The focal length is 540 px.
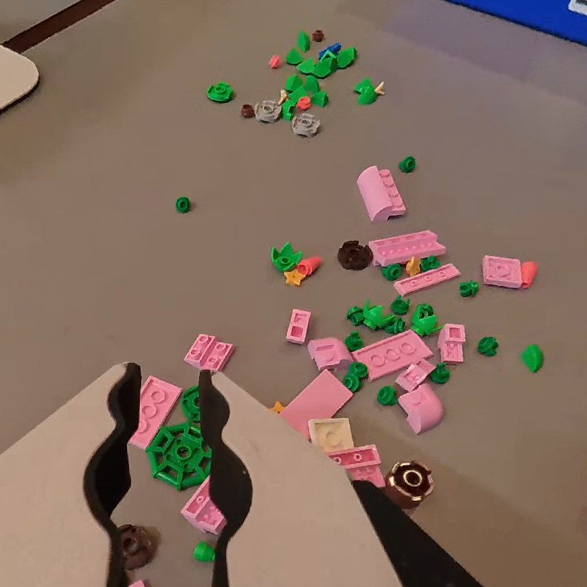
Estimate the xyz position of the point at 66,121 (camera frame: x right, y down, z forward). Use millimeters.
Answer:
(-144, -102, 343)

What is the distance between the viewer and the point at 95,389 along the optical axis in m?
0.111

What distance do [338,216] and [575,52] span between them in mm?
237

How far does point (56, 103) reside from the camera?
0.353 metres

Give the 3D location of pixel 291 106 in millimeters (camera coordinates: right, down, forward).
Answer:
(-10, -105, 368)

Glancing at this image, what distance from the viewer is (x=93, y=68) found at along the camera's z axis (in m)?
0.383

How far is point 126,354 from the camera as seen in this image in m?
0.234

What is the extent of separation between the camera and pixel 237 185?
0.322 metres

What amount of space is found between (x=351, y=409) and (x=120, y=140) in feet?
0.706

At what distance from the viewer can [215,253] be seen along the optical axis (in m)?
0.284

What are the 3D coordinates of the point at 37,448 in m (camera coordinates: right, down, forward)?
(-0.048, 0.028, 0.089)

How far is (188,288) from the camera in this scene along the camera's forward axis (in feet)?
0.871

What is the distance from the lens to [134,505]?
18.6cm

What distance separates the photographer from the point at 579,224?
1.095 ft
